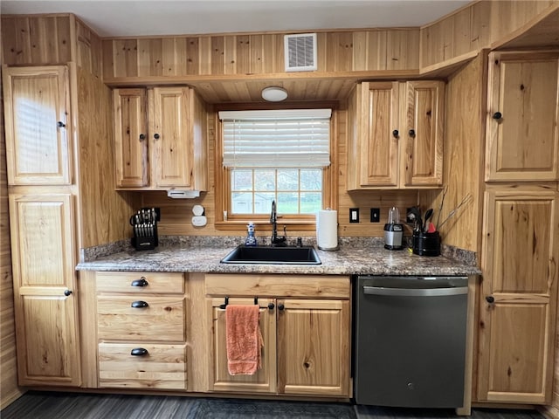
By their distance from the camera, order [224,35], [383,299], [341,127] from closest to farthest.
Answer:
[383,299]
[224,35]
[341,127]

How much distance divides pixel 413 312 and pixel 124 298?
1.79m

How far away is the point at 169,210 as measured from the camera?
86.8 inches

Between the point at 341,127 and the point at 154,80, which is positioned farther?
the point at 341,127

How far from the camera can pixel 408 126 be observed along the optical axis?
5.71 feet

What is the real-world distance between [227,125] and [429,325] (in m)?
2.09

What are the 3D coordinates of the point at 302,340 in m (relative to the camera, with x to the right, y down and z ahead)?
(0.14, 0.82, 1.54)

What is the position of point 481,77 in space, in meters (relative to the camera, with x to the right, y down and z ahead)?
(1.20, -0.79, 1.46)

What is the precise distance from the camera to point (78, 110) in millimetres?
1589

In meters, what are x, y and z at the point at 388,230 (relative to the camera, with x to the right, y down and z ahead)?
(0.87, 0.16, 1.97)

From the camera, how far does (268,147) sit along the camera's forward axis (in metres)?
2.17

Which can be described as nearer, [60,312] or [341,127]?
[60,312]

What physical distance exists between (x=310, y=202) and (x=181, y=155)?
1137mm

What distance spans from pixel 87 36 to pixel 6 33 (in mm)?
464

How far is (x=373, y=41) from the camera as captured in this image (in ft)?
5.55

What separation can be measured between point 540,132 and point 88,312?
3.00 meters

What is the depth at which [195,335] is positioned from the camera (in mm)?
1606

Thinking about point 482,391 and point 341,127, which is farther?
point 341,127

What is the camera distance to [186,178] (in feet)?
6.08

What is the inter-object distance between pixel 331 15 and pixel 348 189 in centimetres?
122

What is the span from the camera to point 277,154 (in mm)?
2166

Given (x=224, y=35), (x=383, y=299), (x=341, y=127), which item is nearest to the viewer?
(x=383, y=299)

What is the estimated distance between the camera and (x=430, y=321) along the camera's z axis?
4.79 ft
